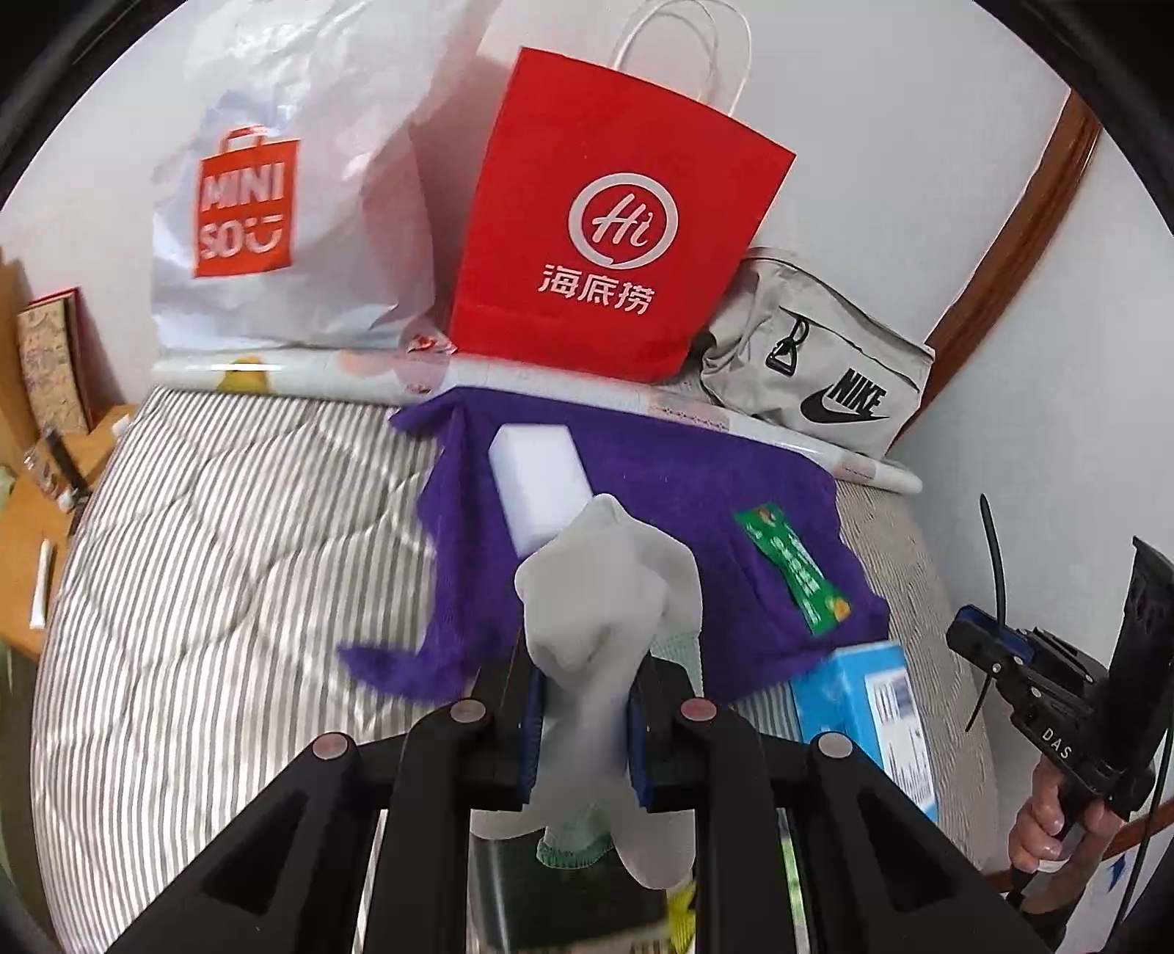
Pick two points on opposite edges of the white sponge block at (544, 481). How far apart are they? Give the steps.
Actual size ≈ 5.7 cm
Endpoints: (499, 496), (583, 469)
Size in pixels = √((583 - 499)² + (496 - 469)²) = 88 px
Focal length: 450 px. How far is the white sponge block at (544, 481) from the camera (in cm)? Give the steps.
Depth = focal length · actual size / size in pixels = 450 · 5.7 / 88 = 29.1 cm
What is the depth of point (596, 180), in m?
0.26
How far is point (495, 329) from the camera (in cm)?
36.9
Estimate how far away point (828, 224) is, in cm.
40.4
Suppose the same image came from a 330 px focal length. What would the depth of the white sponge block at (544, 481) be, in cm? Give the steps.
Depth = focal length · actual size / size in pixels = 330 · 5.7 / 88 = 21.4 cm
